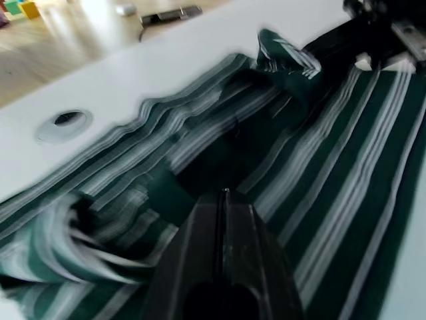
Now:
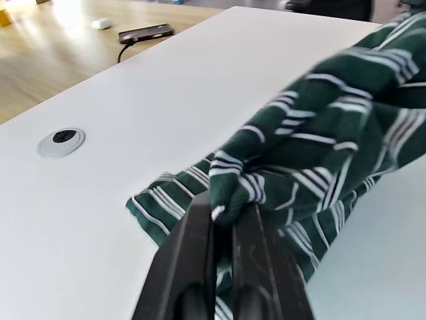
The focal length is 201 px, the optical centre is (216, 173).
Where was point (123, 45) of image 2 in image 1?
[144, 28]
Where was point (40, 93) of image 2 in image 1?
[52, 76]
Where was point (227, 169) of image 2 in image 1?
moved
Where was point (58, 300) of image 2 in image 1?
out of view
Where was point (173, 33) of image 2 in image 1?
[200, 14]
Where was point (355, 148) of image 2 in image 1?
moved
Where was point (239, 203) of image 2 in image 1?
on the gripper
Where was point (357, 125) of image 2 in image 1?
moved
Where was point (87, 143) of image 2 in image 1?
[92, 127]
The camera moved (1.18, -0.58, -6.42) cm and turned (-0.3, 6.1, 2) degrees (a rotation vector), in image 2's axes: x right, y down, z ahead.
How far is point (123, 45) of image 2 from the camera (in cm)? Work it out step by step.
In image 1: (144, 28)
Lens distortion: small
With the camera's turn undone = (144, 28) rotated by (0.3, -6.1, -2) degrees = (113, 23)
Shift in y = 23 - 45 = -22 px
Pixels from centre = 23 - 173 = -150 px
Depth = (focal length * move down - pixels from centre * move ahead) / shift = (201 * (-0.58) - (-150) * (-6.42)) / (-22) = (-116.58 - 963) / (-22) = -1079.58 / (-22) = 49.1 cm
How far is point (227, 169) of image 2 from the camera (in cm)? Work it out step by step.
In image 1: it moved, so can't triangulate
Estimated depth ~ 7.7 cm
